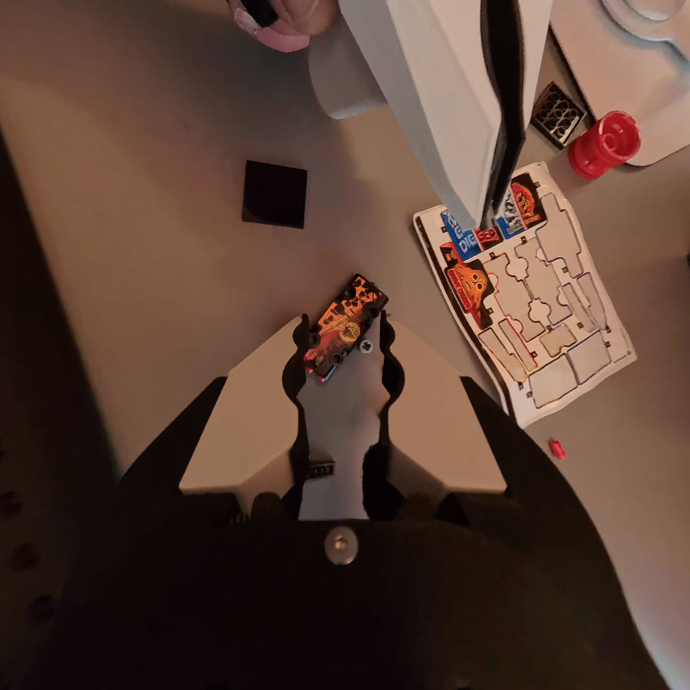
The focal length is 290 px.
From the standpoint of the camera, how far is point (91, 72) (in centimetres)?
14.5

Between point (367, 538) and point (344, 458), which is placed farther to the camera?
point (344, 458)

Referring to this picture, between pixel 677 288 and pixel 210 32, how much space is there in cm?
33.4

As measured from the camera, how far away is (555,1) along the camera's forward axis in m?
0.192

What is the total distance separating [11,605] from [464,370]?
0.740 feet

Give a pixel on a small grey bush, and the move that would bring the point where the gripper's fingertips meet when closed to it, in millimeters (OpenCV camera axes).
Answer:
(367,346), offset (12, 16, 11)

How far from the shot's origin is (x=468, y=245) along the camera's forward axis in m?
0.177

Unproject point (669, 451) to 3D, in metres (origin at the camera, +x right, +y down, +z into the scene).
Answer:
(0.217, 0.072, 0.194)

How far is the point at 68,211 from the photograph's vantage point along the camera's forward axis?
14.0 centimetres

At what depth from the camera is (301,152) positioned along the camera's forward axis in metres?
0.162

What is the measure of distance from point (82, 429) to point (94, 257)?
82 mm

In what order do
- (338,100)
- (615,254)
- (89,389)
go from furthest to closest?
(615,254)
(89,389)
(338,100)

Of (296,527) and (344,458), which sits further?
(344,458)

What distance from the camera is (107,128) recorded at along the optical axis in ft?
0.475

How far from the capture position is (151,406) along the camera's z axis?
0.143m

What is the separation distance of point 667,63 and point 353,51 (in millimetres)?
285

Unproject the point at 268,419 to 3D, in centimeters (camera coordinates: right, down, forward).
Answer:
(-2.1, 2.0, 7.8)

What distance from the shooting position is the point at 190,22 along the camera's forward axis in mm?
154
